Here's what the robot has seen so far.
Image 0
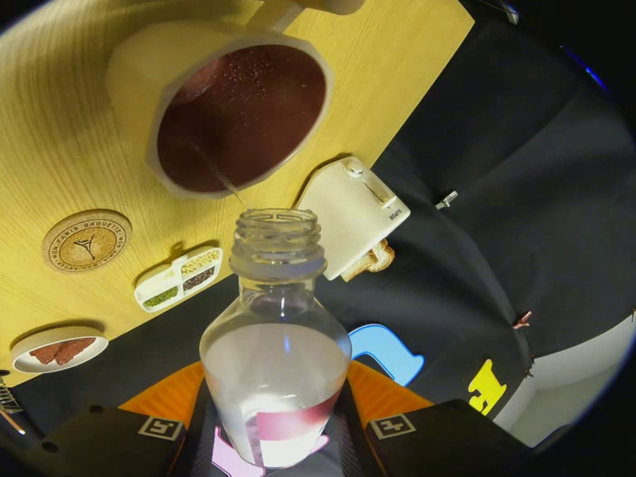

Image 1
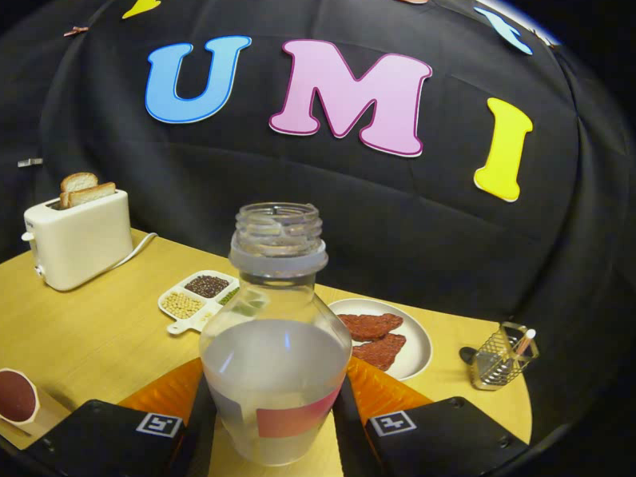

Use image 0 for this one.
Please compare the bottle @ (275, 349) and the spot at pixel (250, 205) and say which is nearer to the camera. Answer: The bottle @ (275, 349).
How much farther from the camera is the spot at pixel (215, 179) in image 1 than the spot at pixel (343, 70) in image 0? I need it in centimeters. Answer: 31.9 cm.
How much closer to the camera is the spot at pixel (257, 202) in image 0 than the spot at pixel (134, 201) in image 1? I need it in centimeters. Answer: 22.1 cm.
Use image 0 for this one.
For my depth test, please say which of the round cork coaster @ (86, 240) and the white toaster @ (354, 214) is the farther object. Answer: The white toaster.
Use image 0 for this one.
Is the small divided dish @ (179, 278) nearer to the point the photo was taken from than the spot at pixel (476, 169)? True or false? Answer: True.
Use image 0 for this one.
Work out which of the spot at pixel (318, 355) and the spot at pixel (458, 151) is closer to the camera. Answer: The spot at pixel (318, 355).
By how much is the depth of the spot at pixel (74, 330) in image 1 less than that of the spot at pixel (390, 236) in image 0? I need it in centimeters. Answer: 65.7 cm.
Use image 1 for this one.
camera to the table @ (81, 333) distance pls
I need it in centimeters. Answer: 23.3 cm.
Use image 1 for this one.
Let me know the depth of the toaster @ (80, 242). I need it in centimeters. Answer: 30.8 cm.
